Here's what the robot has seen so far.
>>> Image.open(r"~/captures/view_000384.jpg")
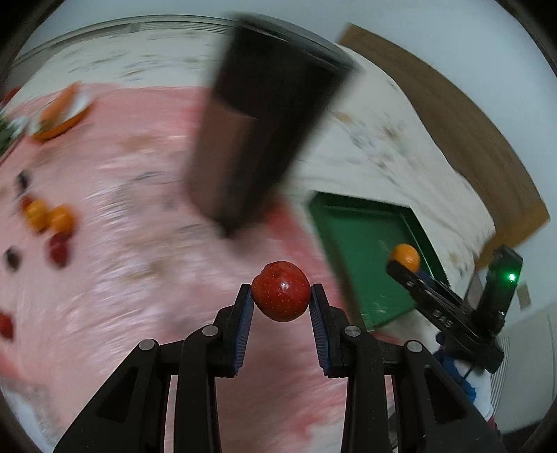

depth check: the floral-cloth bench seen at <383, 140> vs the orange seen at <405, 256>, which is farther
The floral-cloth bench

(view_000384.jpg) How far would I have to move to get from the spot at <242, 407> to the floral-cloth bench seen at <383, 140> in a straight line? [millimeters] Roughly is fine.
763mm

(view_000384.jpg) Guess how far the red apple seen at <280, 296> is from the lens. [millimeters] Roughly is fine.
104mm

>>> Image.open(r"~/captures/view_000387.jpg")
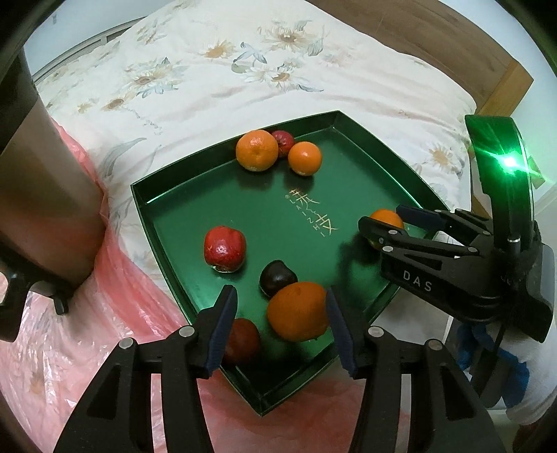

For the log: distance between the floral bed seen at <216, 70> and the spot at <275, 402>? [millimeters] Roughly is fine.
520mm

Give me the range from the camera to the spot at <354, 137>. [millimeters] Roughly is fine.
283mm

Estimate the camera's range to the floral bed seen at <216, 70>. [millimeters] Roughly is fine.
333mm

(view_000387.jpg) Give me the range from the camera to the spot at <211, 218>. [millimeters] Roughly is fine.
195mm

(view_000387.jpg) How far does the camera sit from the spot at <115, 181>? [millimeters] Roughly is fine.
193mm

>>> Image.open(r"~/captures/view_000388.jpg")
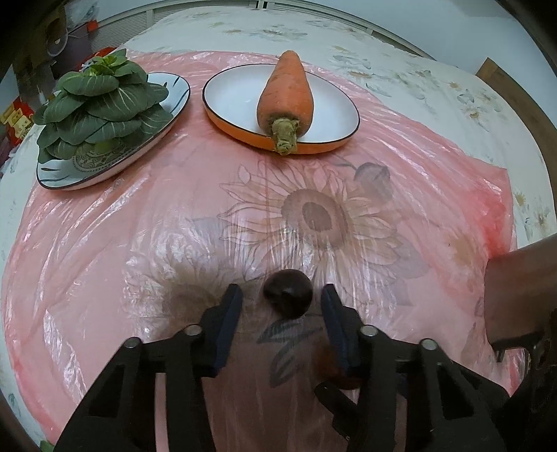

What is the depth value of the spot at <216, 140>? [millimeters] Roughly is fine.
167mm

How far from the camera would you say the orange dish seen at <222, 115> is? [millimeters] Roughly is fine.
168mm

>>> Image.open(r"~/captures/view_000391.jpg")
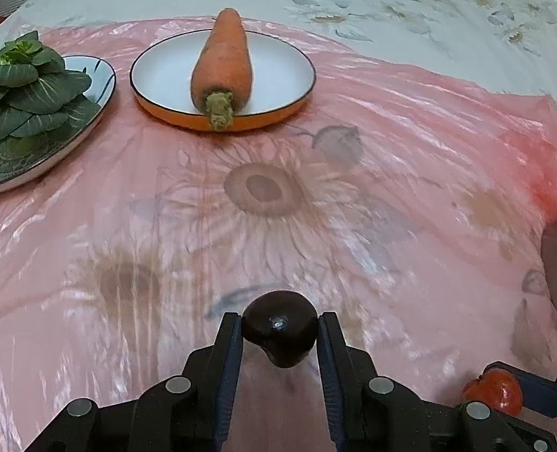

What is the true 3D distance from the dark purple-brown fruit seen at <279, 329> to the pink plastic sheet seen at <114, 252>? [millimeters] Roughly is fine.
113mm

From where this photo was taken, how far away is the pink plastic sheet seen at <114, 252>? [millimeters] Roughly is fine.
170mm

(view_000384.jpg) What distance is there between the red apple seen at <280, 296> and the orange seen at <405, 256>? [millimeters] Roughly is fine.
174mm

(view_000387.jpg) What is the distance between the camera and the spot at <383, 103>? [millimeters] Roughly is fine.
348mm

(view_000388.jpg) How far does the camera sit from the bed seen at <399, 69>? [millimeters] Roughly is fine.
457mm

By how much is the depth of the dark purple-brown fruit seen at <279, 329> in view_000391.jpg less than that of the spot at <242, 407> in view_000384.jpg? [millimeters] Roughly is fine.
37mm

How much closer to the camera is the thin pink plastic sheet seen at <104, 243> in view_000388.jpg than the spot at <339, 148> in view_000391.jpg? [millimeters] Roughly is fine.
148mm

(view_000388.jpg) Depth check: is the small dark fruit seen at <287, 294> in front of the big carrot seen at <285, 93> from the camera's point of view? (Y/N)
Y

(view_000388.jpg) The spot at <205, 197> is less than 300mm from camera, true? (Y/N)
Y

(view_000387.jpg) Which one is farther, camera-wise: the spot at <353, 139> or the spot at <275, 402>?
The spot at <353, 139>

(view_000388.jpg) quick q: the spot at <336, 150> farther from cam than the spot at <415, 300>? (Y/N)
Y

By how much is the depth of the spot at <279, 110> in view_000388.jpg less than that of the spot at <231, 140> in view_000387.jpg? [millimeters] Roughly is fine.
68mm

